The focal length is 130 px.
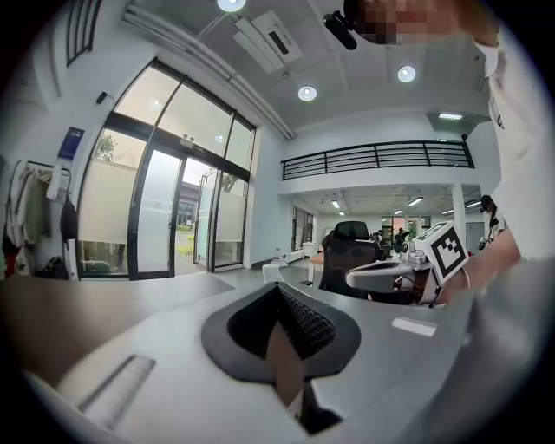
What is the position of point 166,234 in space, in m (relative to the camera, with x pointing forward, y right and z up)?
(1.917, -1.958, -0.253)

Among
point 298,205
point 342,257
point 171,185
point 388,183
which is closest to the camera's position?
point 342,257

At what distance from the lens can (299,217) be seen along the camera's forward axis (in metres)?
5.963

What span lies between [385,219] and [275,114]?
6.586m

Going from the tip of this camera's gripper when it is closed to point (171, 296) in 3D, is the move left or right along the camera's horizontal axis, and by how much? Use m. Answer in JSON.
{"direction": "left", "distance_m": 0.437}

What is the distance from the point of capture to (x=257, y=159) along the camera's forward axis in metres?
3.451

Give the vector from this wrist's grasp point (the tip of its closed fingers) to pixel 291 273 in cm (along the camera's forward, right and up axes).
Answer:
(319.8, 37.5, -135.9)

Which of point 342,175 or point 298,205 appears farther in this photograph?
point 298,205

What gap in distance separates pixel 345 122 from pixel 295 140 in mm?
1838

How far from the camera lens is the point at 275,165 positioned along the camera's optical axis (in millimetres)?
4132

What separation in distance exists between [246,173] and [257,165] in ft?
1.262

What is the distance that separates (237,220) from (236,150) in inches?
74.78

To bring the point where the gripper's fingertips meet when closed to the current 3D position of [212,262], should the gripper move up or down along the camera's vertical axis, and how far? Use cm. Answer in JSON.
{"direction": "down", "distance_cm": 85.7}

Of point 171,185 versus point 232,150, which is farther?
point 232,150

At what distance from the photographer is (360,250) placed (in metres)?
0.994

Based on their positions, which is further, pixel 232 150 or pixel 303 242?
pixel 303 242

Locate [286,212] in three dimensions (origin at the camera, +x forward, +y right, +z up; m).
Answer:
(4.715, 0.336, 0.271)

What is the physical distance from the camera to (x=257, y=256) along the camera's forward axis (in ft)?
11.342

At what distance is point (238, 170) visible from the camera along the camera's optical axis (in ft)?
10.416

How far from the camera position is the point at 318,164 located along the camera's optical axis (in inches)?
148.19

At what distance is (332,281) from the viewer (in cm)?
106.5

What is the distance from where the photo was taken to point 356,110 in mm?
3038

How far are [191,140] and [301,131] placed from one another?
3765 millimetres

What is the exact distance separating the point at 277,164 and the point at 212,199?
2.593m

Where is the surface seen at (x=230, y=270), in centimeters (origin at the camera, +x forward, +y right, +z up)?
(292.0, -112.6, -121.5)

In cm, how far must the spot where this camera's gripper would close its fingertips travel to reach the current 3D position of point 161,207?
266.4

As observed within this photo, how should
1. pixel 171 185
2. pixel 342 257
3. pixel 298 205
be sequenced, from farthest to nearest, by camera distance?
pixel 298 205, pixel 171 185, pixel 342 257
